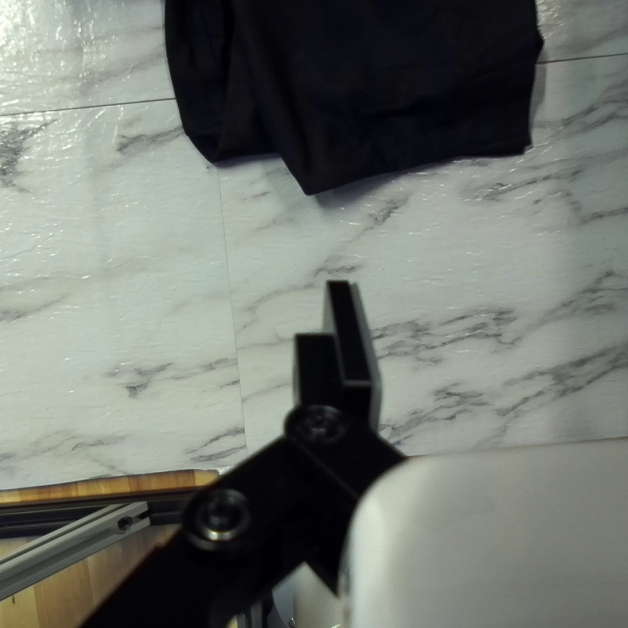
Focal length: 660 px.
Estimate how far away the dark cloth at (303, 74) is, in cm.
45.0
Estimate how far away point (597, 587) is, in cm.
6.3
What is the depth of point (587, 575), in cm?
6.4
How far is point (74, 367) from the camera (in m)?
0.483
